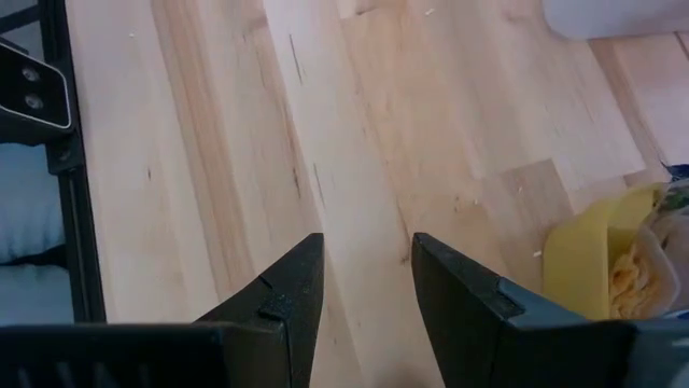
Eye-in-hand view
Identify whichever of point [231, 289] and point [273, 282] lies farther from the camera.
Point [231, 289]
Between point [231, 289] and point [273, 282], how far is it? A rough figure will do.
6 inches
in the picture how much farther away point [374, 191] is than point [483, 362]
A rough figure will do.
5 inches
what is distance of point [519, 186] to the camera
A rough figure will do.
7 inches
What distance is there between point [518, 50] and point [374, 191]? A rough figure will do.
5 inches
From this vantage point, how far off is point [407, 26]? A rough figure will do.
8 inches
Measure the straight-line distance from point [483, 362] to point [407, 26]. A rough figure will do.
8 inches
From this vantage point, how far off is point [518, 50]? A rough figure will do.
8 inches
